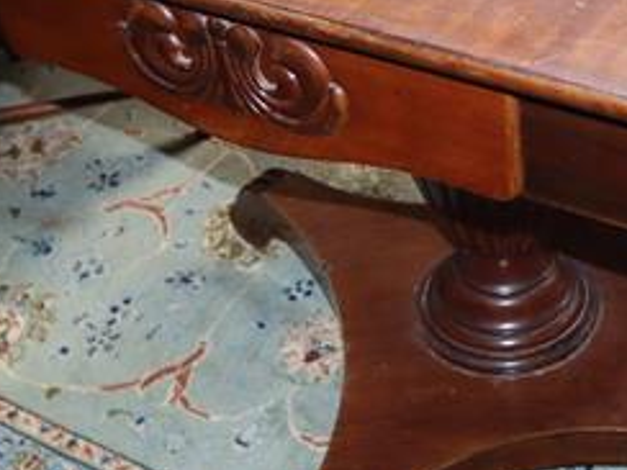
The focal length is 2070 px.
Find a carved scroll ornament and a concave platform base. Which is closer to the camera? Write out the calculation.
Carved scroll ornament: at (235, 68), depth ≈ 138.5 cm
Concave platform base: at (512, 414), depth ≈ 181.1 cm
Compare the depths: 138.5 < 181.1
Closer to the camera: carved scroll ornament
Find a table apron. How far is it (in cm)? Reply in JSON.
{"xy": [373, 109], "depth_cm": 135.4}
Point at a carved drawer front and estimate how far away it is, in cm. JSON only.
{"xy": [265, 83], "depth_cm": 137.9}
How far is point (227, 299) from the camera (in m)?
2.110
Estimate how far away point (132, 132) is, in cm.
240.5
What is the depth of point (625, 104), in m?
1.226
